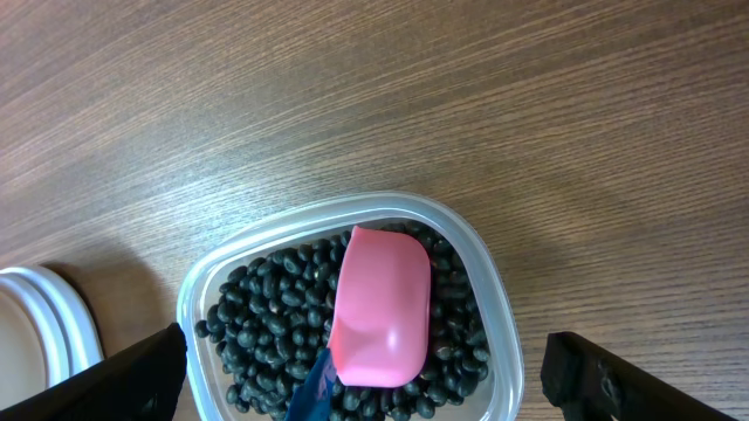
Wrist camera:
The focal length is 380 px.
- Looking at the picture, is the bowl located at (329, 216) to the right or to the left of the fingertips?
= left
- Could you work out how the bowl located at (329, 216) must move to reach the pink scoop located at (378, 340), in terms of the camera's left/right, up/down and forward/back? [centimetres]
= right by 2.2 / down by 5.1 / back by 1.4
